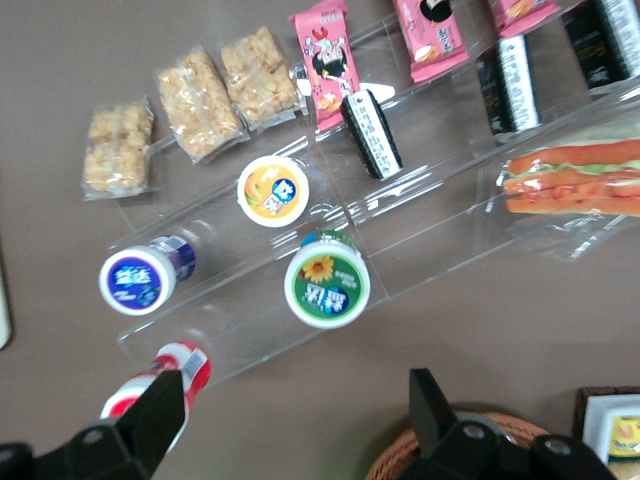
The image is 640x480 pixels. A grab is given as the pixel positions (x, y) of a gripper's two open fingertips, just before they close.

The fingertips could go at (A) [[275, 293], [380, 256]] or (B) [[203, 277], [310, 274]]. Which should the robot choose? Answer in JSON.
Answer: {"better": "A", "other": "finger_hits_object"}

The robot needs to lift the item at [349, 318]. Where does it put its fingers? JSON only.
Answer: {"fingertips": [[273, 275], [380, 273]]}

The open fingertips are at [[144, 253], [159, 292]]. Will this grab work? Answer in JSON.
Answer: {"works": false, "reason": "too_narrow"}

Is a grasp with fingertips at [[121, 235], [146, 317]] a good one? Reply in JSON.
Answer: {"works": true}

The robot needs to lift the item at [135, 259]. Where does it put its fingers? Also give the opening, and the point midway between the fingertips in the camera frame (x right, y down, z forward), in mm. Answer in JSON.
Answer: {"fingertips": [[126, 236], [174, 310]], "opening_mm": 76, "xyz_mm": [-153, 29, 337]}

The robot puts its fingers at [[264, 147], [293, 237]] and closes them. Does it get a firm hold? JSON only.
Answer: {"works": false, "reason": "blocked"}

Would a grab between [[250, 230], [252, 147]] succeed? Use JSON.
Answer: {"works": true}

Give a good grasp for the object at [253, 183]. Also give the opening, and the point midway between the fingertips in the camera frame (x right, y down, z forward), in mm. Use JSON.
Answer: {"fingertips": [[239, 214], [320, 171]], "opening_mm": 78, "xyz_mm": [-38, -40, 326]}

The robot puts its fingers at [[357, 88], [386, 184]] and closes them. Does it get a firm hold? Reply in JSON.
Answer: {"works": true}

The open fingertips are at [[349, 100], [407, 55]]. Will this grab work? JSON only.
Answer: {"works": false, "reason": "finger_hits_object"}

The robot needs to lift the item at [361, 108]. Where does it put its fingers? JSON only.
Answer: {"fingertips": [[341, 149], [396, 126]]}

